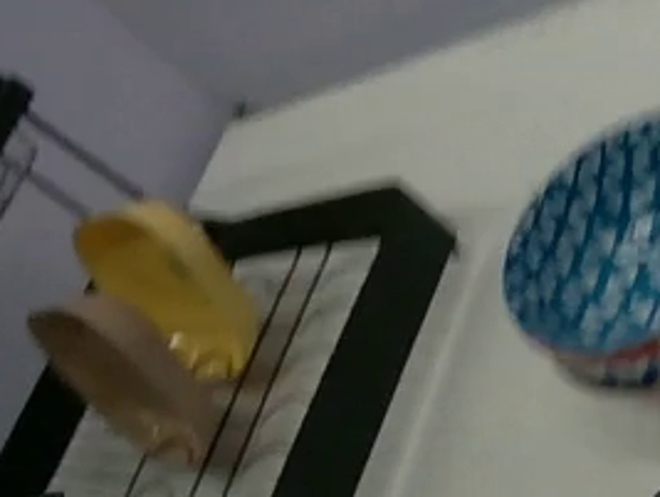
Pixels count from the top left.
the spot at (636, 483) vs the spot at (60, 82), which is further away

the spot at (60, 82)

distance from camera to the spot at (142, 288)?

roughly 728mm

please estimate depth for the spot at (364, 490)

roughly 548mm

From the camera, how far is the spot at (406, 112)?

roughly 765mm

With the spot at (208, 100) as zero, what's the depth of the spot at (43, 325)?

roughly -397mm

